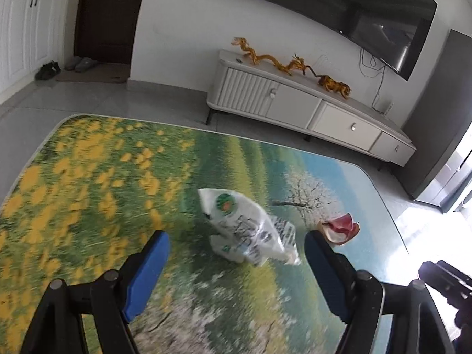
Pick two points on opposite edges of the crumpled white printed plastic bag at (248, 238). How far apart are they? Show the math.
Physical size ≈ 5.7 cm
Opposite edges: (247, 197), (250, 263)
Size in the image = √((250 - 247)² + (263 - 197)²) = 66 px
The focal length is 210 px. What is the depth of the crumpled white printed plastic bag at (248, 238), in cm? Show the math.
Distance = focal length × physical size / size in the image = 210 × 5.7 / 66 = 18.1 cm
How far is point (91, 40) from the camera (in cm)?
140.5
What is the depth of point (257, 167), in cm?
29.8
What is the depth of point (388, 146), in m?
1.405
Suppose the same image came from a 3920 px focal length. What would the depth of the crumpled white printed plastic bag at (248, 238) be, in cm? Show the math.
Distance = focal length × physical size / size in the image = 3920 × 5.7 / 66 = 338.5 cm
